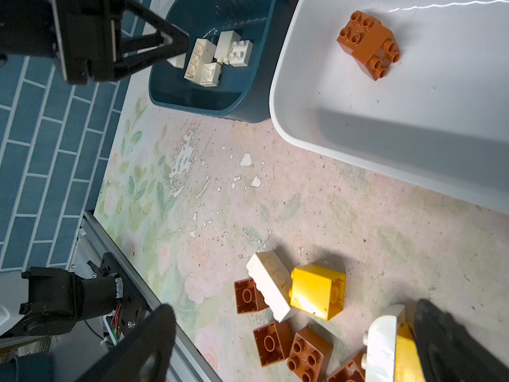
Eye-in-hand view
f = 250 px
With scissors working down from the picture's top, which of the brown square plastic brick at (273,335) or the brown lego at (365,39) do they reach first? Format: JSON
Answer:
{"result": "the brown lego"}
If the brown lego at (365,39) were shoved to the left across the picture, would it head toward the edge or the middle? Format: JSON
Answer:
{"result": "the middle"}
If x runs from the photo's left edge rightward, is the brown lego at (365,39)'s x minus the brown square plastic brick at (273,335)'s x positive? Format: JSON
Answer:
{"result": "yes"}
